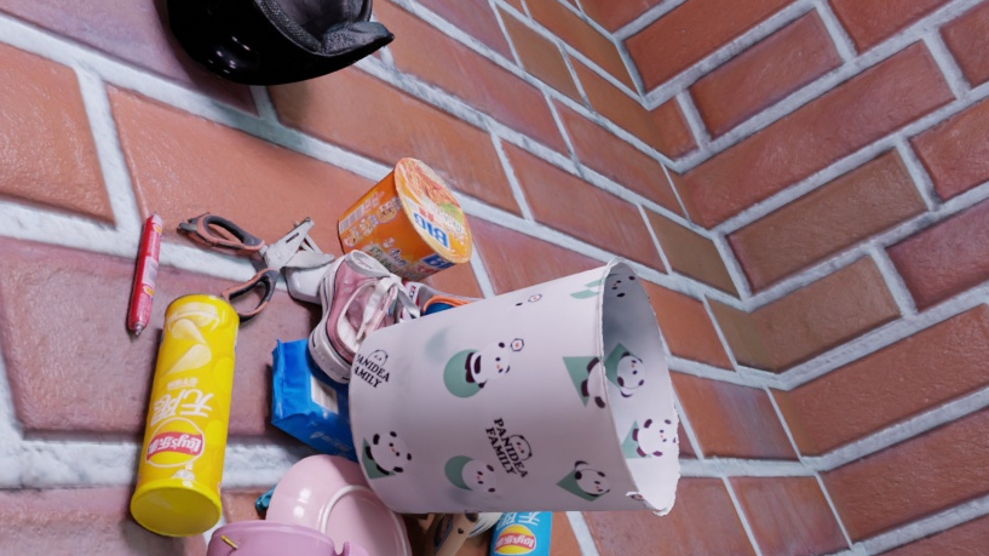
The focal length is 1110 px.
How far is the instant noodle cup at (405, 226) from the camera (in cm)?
138.4
